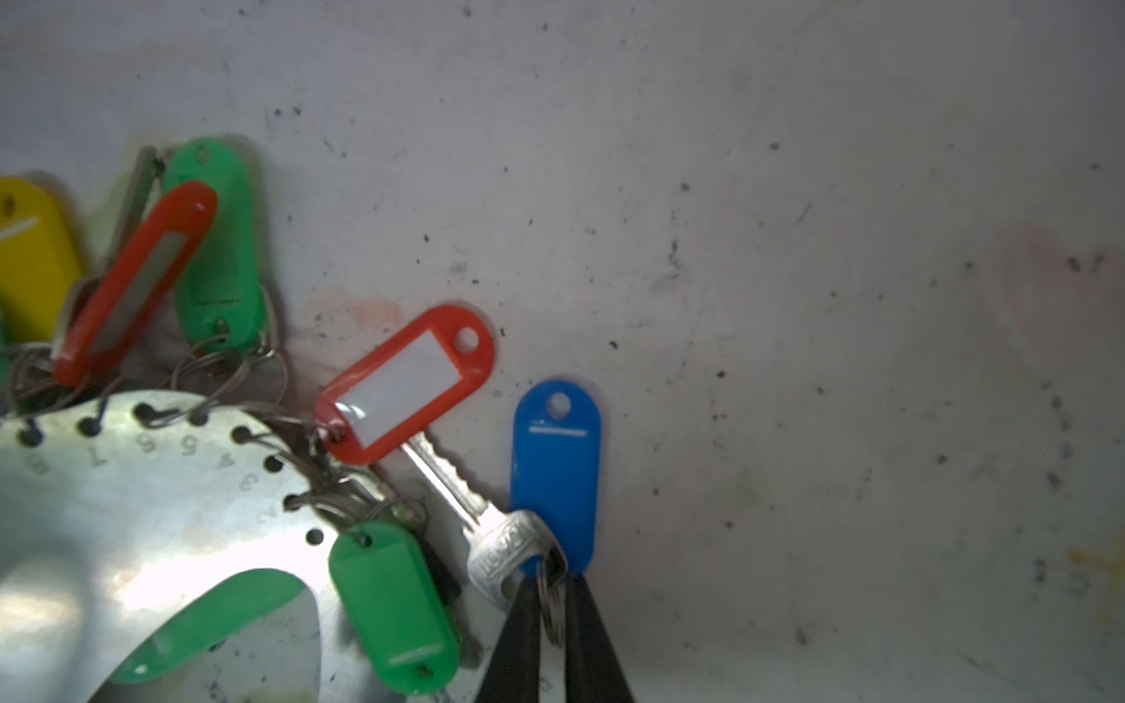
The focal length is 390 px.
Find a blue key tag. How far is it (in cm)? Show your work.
Pixel: (556, 443)
Edge pixels: (511, 473), (598, 478)
Apparent size = sqrt((598 - 511)^2 + (478 - 473)^2) = 87 px
Real size: about 2.2 cm
Depth = focal length * real size / apparent size = 390 * 2.2 / 87 = 9.9 cm
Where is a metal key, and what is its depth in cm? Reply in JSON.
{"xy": [510, 538], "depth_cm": 10.0}
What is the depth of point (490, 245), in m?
0.099
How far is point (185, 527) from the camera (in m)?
0.092
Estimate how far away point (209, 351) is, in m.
0.100
